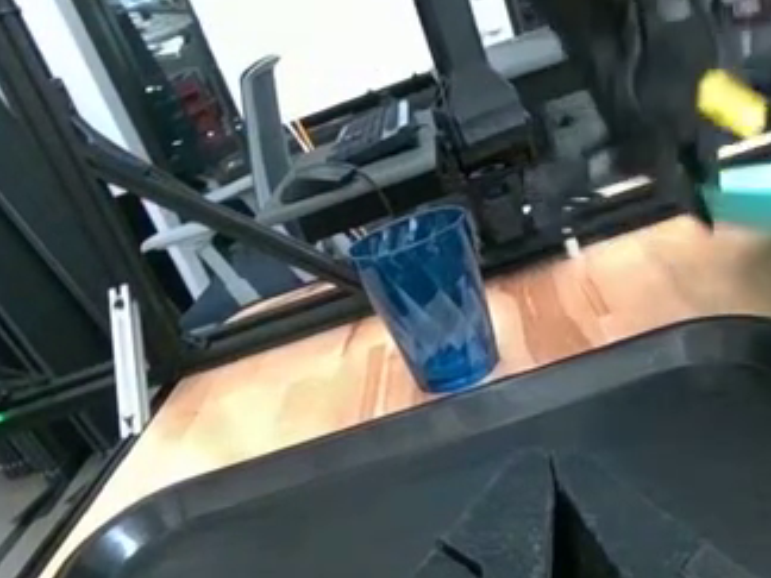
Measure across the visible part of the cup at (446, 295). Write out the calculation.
Actual size ≈ 6.9 cm
Endpoints: (385, 323), (481, 280)
Size in the image = sqrt((481 - 385)^2 + (323 - 280)^2) = 105 px
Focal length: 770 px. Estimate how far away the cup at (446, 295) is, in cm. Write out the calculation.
Depth = focal length * actual size / size in the image = 770 * 6.9 / 105 = 50.6 cm
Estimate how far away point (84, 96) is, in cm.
308.8
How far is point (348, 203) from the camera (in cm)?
109.3
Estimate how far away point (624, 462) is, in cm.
40.4
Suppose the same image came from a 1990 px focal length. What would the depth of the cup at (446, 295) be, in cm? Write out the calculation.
Depth = focal length * actual size / size in the image = 1990 * 6.9 / 105 = 130.8 cm
